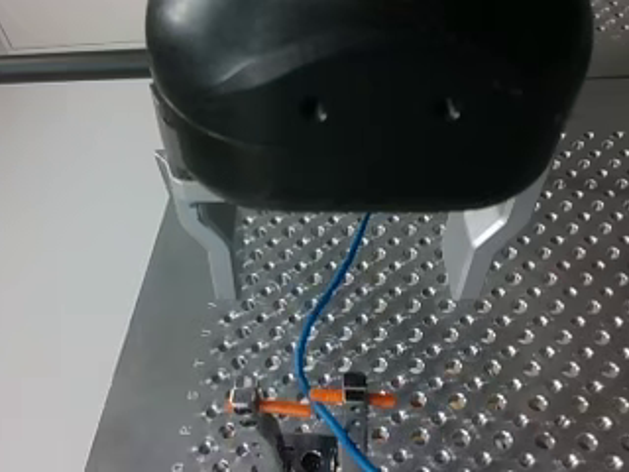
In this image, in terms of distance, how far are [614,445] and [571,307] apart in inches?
3.21

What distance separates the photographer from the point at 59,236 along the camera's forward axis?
4.565ft

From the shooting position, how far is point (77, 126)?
1644mm

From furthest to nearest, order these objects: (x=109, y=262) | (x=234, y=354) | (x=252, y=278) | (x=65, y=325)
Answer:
(x=109, y=262) > (x=65, y=325) > (x=252, y=278) > (x=234, y=354)

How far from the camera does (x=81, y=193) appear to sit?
1.48 meters

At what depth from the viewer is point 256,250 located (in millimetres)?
401

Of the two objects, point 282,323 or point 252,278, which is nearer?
point 282,323

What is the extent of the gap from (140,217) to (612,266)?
1.20 m

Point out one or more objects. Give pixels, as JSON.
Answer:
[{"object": "orange clip", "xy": [331, 396]}]

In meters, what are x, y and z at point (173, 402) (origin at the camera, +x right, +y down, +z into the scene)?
(-0.079, 0.093, 0.332)

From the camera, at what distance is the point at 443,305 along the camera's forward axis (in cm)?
36.1

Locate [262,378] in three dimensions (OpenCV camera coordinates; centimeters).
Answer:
(-3.0, 8.1, 33.7)

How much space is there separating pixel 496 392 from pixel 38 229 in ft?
4.36

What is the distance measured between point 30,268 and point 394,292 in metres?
1.19

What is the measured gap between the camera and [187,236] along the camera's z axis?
41.5cm

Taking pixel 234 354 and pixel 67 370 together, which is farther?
pixel 67 370

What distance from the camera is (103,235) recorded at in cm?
138.3

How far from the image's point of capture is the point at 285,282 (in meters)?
0.39
